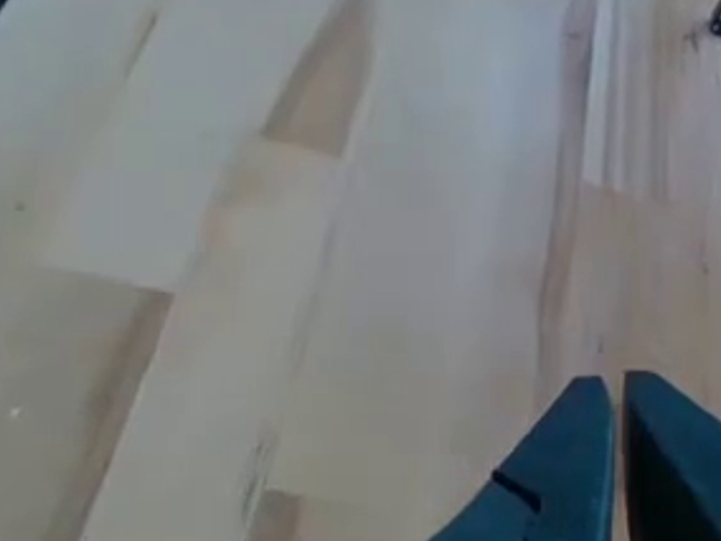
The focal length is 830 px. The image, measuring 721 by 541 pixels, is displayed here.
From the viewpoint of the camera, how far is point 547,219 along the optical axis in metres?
0.32

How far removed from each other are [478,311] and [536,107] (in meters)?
0.10

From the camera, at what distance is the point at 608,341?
0.29 metres

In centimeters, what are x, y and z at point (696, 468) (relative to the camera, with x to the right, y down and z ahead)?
(3.0, 1.8, 7.1)

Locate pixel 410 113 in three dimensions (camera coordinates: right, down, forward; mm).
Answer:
(21, -64, 337)

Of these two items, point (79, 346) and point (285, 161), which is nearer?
point (79, 346)

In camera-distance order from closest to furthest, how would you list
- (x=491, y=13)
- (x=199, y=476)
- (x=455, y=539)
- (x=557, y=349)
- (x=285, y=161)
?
(x=455, y=539)
(x=199, y=476)
(x=557, y=349)
(x=285, y=161)
(x=491, y=13)

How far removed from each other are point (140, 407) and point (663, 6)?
0.30 metres

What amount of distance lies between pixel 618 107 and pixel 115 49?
20.4 cm

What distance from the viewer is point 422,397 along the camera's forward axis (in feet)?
0.91

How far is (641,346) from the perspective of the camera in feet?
0.96

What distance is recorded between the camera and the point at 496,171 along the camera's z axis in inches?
12.90

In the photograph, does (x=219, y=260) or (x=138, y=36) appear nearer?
(x=219, y=260)

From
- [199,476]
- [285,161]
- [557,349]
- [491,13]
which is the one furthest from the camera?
[491,13]

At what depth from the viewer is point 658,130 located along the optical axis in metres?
0.35

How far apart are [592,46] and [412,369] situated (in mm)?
184

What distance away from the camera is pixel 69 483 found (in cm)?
25.7

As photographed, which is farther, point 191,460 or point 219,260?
point 219,260

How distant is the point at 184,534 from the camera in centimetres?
25.2

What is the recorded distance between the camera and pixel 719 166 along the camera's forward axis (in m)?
0.34

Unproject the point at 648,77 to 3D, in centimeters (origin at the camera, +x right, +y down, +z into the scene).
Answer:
(13.3, -9.0, 36.3)

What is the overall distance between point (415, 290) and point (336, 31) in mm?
125

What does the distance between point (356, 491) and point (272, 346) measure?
0.06m
